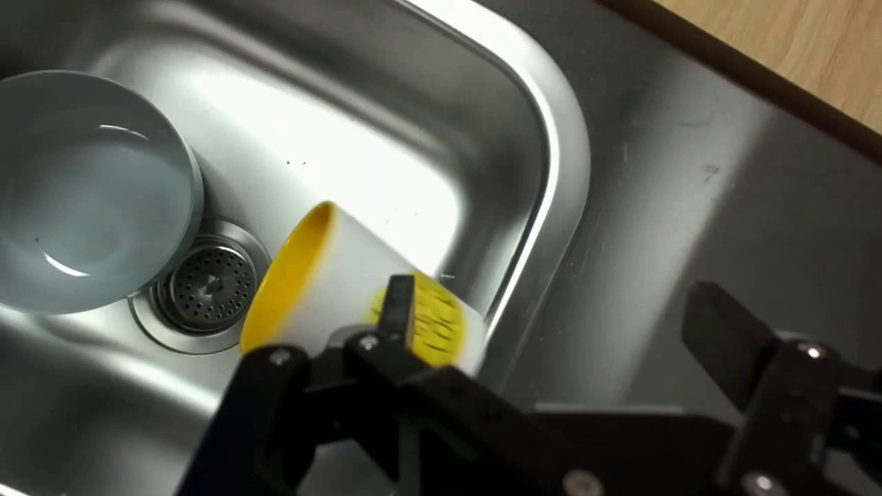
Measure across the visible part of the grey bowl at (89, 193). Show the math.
Actual size ~ 17.0 cm
Opposite edges: (102, 78), (102, 306)
Size in the image = 306 - 78 = 228 px
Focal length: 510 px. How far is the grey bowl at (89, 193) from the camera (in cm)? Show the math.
Depth = focal length * actual size / size in the image = 510 * 17.0 / 228 = 38.0 cm
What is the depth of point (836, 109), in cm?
34.9
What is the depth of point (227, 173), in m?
0.436
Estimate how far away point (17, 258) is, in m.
0.398
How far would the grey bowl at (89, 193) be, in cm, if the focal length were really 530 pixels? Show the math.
Depth = focal length * actual size / size in the image = 530 * 17.0 / 228 = 39.5 cm
